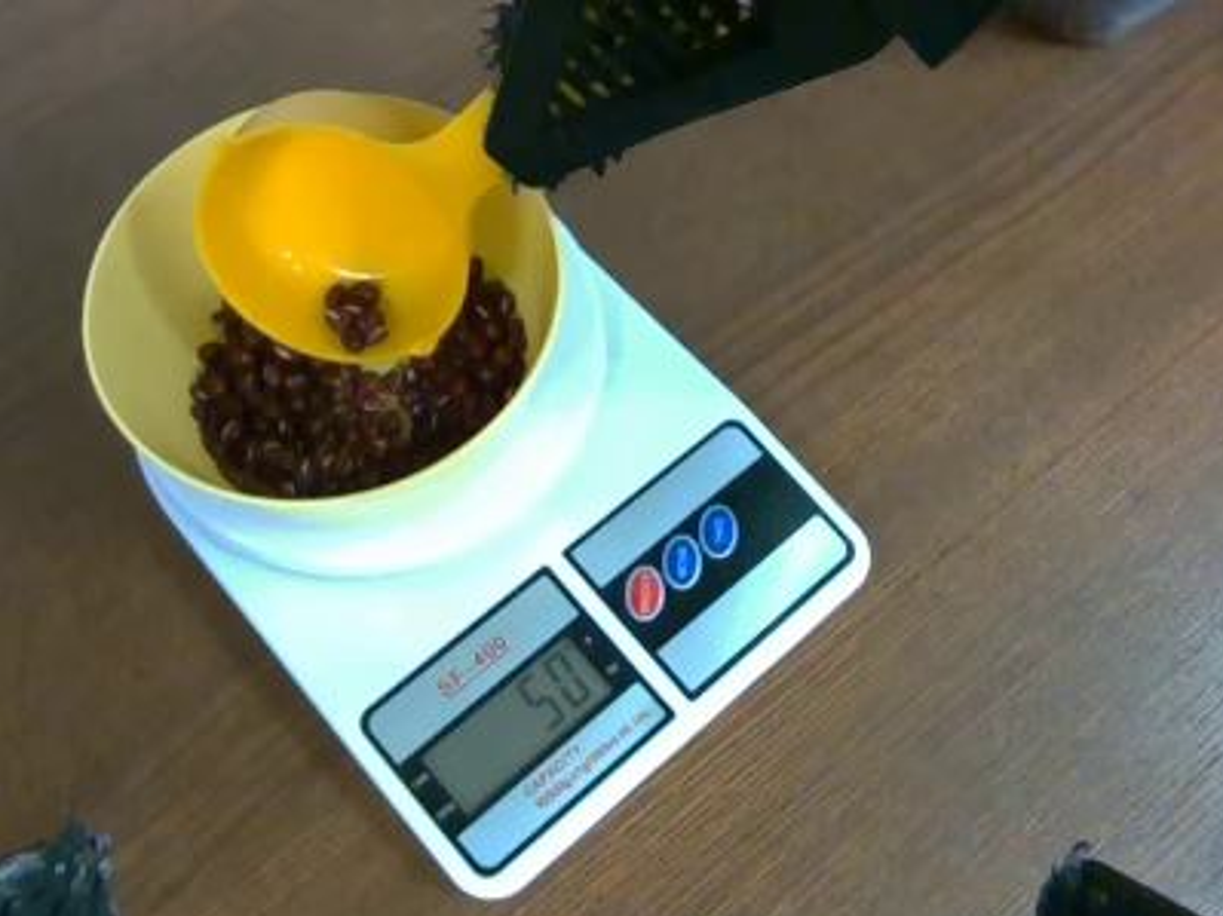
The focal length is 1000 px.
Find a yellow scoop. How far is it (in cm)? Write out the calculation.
Position in the image: (335, 203)
Edges: (203, 262), (467, 221)
Apparent size = √((467 − 203)² + (262 − 221)²) = 267 px
Actual size ≈ 6.4 cm
Depth = focal length × actual size ÷ apparent size = 1000 × 6.4 ÷ 267 = 24.0 cm
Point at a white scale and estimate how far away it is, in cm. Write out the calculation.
Position in the image: (513, 669)
Edges: (306, 697), (713, 377)
Apparent size = √((713 − 306)² + (697 − 377)²) = 518 px
Actual size ≈ 15.2 cm
Depth = focal length × actual size ÷ apparent size = 1000 × 15.2 ÷ 518 = 29.3 cm
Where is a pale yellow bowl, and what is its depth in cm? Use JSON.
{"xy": [151, 295], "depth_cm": 26.5}
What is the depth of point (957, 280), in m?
0.34
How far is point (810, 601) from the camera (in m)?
0.29
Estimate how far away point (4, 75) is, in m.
0.39
